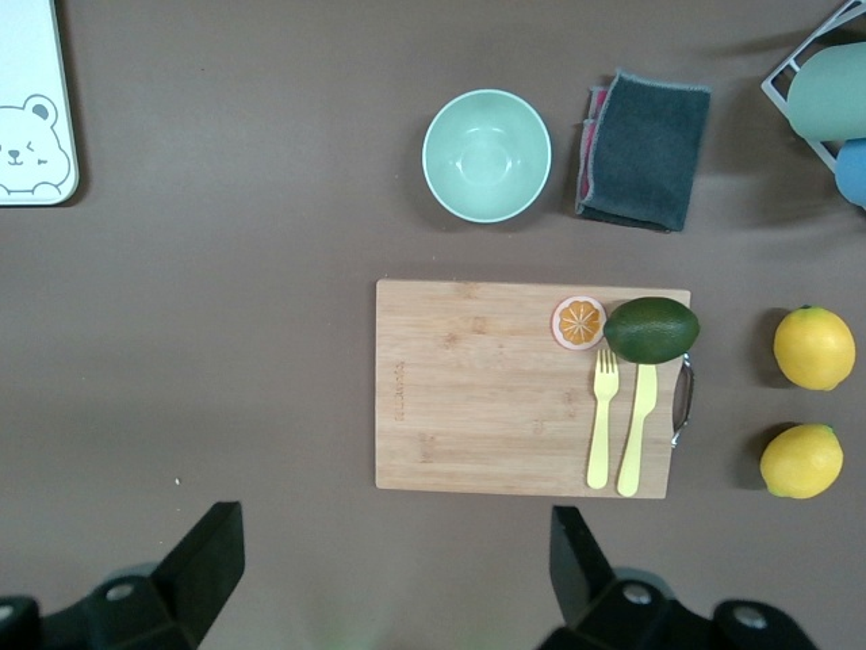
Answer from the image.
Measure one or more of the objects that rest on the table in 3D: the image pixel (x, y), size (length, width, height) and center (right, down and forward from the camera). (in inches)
yellow lemon: [813, 345], [3.2, 2.3, 2.2], [15.0, 0.8, 20.8] in
dark green cloth: [643, 159], [5.6, 4.2, 1.5], [8.2, -6.6, 20.1] in
mint green bowl: [486, 156], [4.6, 4.6, 1.9], [2.0, -6.4, 20.3] in
yellow lemon: [803, 461], [2.7, 2.7, 2.2], [15.1, 5.5, 21.7] in

